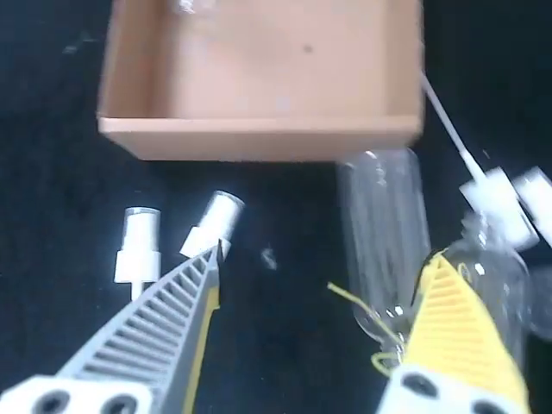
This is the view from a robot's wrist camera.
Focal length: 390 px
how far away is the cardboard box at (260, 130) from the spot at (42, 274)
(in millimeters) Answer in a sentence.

From the spot at (42, 274) to the cardboard box at (260, 130) it is 166 mm.

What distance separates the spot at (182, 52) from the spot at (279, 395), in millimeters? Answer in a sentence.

Between the spot at (182, 52) and the spot at (279, 395), the distance is 226 mm.

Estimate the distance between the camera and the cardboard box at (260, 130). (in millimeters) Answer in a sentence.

The cardboard box at (260, 130) sits 198 mm from the camera.

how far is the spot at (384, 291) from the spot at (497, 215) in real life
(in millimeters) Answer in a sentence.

In the real scene, the spot at (497, 215) and the spot at (384, 291) are separated by 81 mm, point to point.

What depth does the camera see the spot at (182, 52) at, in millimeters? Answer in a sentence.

The range from the camera to the spot at (182, 52) is 272 mm.

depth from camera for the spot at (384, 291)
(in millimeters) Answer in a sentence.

From the lens, the spot at (384, 291) is about 211 mm away.

